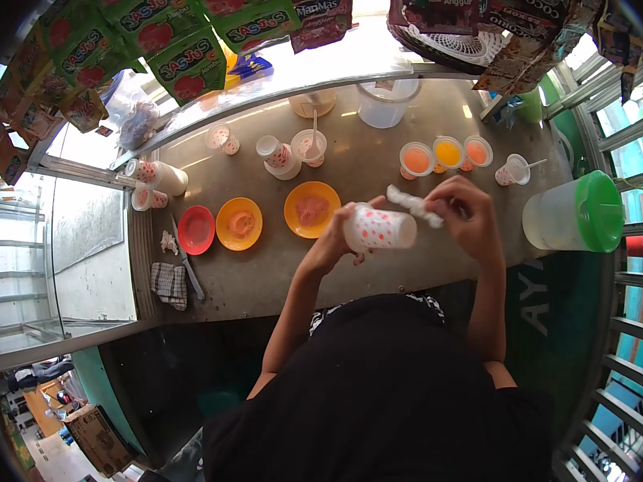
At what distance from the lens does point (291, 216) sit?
0.541 metres

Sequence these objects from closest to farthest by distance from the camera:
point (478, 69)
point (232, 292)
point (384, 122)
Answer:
point (478, 69)
point (384, 122)
point (232, 292)

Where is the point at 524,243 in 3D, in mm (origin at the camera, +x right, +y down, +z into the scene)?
(518, 1, 473)

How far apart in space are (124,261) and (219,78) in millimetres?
576

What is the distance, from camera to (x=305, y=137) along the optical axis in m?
0.492

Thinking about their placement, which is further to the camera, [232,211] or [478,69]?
[232,211]

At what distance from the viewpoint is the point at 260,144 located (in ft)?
1.440

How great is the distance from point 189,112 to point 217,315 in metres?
0.484

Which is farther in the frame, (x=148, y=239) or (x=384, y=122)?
(x=148, y=239)

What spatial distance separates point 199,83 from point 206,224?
429 mm

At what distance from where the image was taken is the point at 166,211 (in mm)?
607

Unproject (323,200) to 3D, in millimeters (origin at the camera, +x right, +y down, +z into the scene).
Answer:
(3, -88, 531)

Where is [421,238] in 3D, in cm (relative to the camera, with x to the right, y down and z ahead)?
(21.8, -0.7, 50.7)

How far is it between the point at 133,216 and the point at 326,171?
0.537 m

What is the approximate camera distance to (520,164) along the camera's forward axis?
41.6cm

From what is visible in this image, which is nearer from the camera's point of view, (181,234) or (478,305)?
(478,305)

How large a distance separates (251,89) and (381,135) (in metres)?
0.311

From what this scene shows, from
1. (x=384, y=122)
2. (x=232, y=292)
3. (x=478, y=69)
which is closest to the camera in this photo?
(x=478, y=69)

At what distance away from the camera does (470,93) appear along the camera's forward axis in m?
0.497

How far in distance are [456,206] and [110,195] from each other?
87.0cm

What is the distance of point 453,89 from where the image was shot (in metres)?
0.506

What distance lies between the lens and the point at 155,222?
613 mm

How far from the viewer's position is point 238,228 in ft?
1.854
